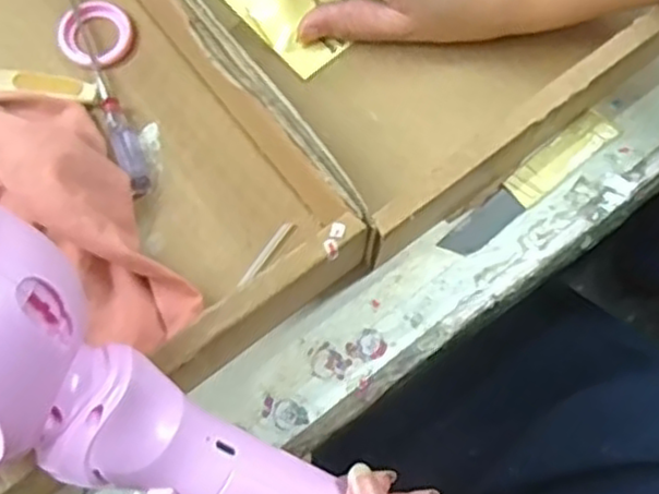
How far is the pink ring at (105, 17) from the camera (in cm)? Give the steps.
Edges: (55, 33), (135, 33)
Real span ~ 4.2 cm
Apparent span = 135 - 55 = 80 px
Focal length ~ 760 px
Depth = focal length * real span / apparent span = 760 * 4.2 / 80 = 39.9 cm
